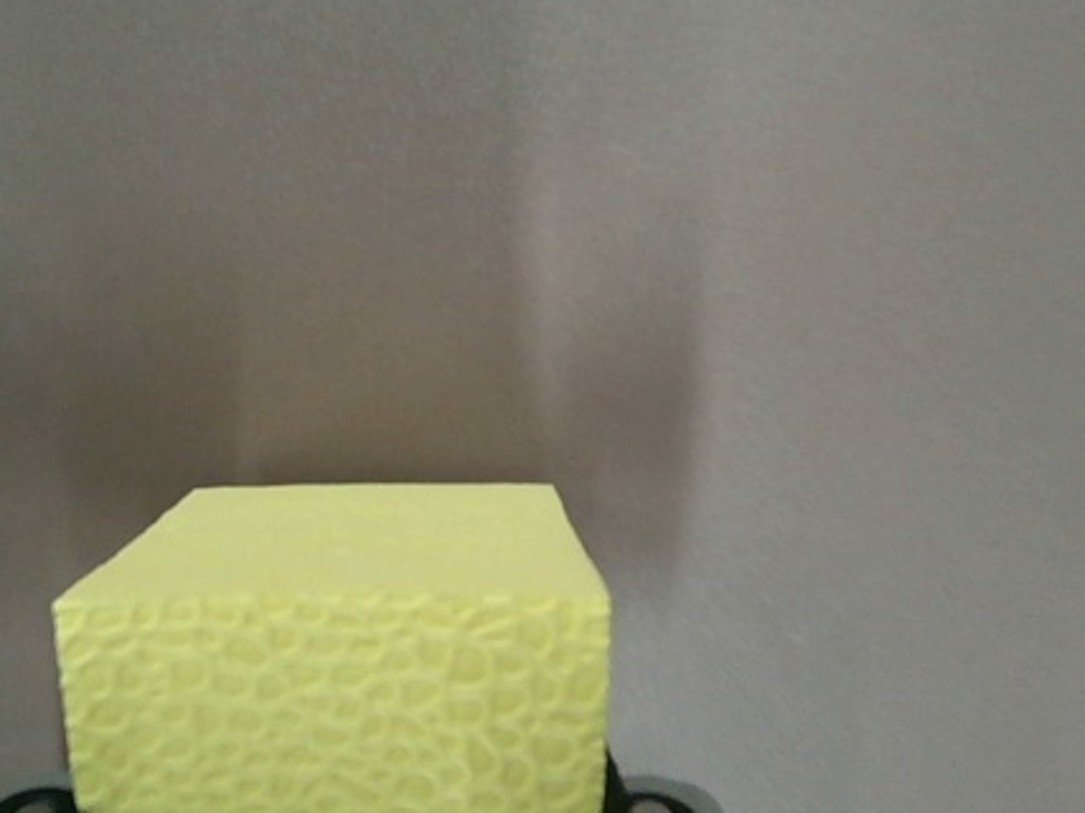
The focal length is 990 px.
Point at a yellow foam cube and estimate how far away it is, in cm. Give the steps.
Pixel: (334, 692)
Edge pixels: (69, 735), (603, 735)
Size in pixels = 603 − 69 = 534 px
Real size ≈ 5.8 cm
Depth = focal length × real size ÷ size in pixels = 990 × 5.8 ÷ 534 = 10.8 cm
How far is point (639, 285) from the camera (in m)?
0.167
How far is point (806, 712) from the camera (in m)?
0.178
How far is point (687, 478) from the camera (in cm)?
17.2
